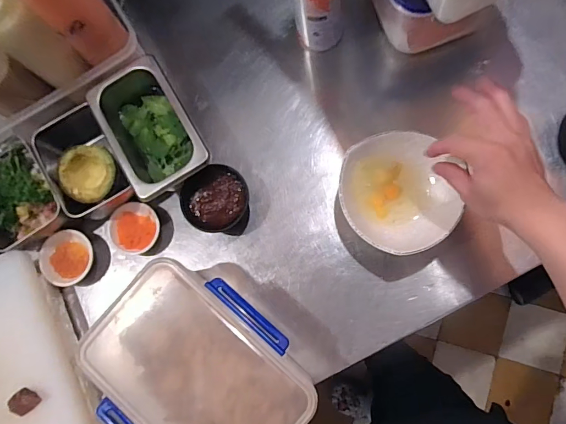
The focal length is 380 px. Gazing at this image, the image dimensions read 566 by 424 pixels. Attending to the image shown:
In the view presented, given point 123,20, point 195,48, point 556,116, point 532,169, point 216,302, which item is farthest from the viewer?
point 195,48

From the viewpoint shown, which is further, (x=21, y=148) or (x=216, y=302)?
(x=21, y=148)

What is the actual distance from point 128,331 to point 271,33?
1.509 ft

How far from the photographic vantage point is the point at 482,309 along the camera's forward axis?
123.0 cm

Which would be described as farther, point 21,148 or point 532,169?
point 21,148

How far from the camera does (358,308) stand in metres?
0.482

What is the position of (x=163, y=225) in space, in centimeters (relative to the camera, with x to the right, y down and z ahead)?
(-16.4, 2.3, 55.1)

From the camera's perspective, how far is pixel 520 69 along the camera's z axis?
20.52 inches

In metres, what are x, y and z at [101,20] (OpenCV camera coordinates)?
(-0.210, -0.220, 0.503)

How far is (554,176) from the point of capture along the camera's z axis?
1.576ft

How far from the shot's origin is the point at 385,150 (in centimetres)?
48.0

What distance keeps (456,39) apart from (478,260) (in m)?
0.312

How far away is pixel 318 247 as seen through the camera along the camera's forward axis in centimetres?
50.8

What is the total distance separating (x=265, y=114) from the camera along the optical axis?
570 millimetres

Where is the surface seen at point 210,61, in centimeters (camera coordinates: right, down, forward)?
(-10.3, -21.7, 61.2)

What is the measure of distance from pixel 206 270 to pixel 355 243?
0.206 m

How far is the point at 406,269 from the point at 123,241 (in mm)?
390

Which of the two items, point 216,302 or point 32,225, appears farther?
point 32,225

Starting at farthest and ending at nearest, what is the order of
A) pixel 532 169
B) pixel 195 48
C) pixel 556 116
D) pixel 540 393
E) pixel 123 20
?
pixel 540 393 → pixel 195 48 → pixel 123 20 → pixel 556 116 → pixel 532 169

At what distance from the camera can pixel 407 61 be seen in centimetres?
58.4

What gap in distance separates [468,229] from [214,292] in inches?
13.14

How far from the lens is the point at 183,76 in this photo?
0.618m

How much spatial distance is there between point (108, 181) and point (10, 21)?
7.57 inches
